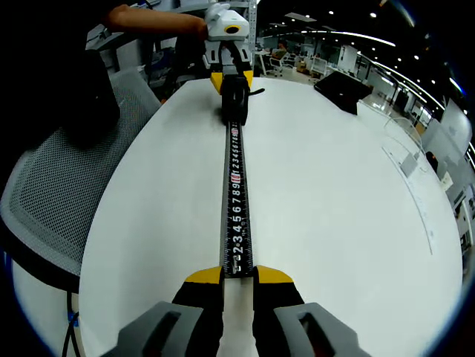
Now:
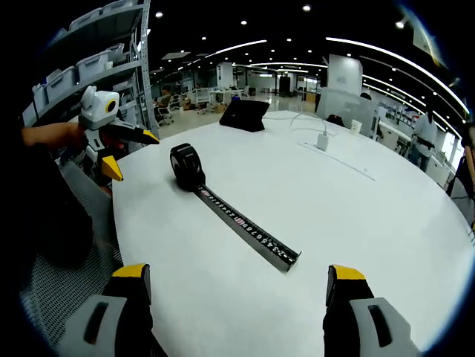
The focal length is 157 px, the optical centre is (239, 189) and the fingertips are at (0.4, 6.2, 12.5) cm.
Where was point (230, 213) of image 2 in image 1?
[236, 163]
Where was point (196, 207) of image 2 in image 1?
[216, 141]
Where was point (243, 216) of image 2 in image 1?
[244, 175]
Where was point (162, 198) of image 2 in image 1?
[197, 119]
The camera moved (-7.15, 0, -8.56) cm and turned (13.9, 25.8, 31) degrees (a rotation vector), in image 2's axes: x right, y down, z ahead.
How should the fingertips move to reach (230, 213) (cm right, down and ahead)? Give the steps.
Match in image 1: (236, 163)
Lens distortion: small
With the camera's turn undone = (236, 163) rotated by (-13.9, -25.8, -31) degrees = (159, 226)
Disparity in x = 159 - 230 = -71 px
Pixels from centre = 159 - 239 = -80 px
Depth = (focal length * move right - pixels from centre * move ahead) / disparity = (157 * (-7.15) - (-80) * (-8.56)) / (-71) = (-1122.55 - 684.8) / (-71) = -1807.35 / (-71) = 25.5 cm
Right of the camera = (x - centre x) * depth / focal length = (230 - 239) * 25.5 / 157 = -1.5 cm
Down from the camera = (y - centre y) * depth / focal length = (213 - 189) * 25.5 / 157 = 3.9 cm
From the fingertips = (right, down, depth) - fingertips = (-1.5, 3.9, 25.5) - (0.4, 6.2, 12.5) = (-1.9, -2.3, 13.0) cm
Between the fingers? no
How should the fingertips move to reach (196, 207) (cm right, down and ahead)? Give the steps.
Match in image 1: (216, 141)
Lens distortion: small
With the camera's turn undone = (216, 141) rotated by (-13.9, -25.8, -31) degrees = (122, 217)
Disparity in x = 122 - 196 = -74 px
Pixels from centre = 122 - 239 = -117 px
Depth = (focal length * move right - pixels from centre * move ahead) / disparity = (157 * (-7.15) - (-117) * (-8.56)) / (-74) = (-1122.55 - 1001.52) / (-74) = -2124.07 / (-74) = 28.7 cm
Right of the camera ~ -8.1 cm
Down from the camera ~ 3.3 cm
From the fingertips = (right, down, depth) - fingertips = (-8.1, 3.3, 28.7) - (0.4, 6.2, 12.5) = (-8.5, -2.9, 16.2) cm
Between the fingers? no
